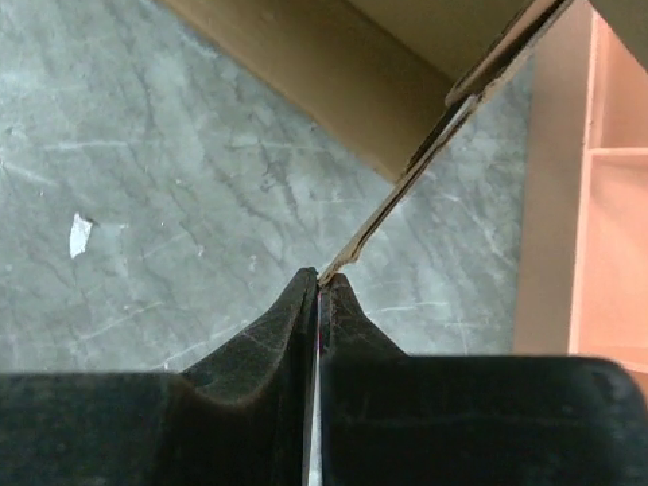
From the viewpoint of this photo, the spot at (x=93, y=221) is 21cm away.
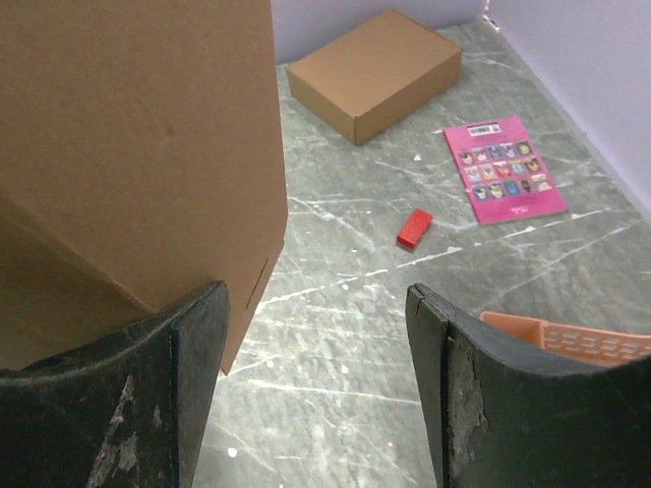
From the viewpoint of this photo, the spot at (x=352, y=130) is 66cm away.
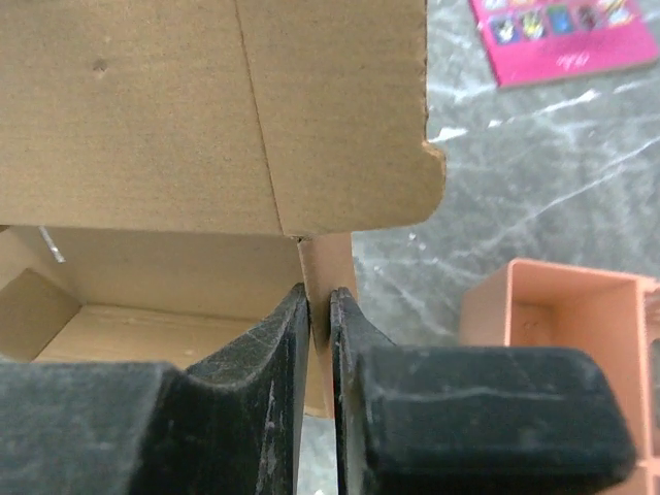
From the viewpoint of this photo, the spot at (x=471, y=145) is 32cm away.
